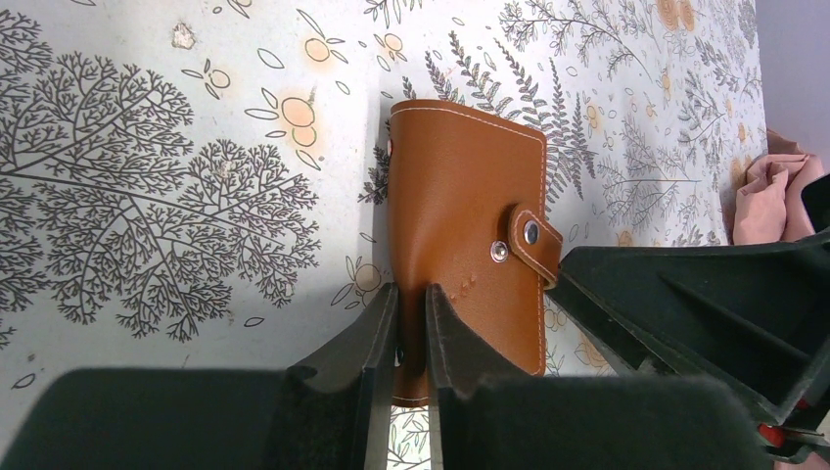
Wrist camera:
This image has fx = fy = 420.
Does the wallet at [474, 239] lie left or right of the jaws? Easy: right.
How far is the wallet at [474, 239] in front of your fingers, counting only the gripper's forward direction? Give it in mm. Around 20 mm to go.
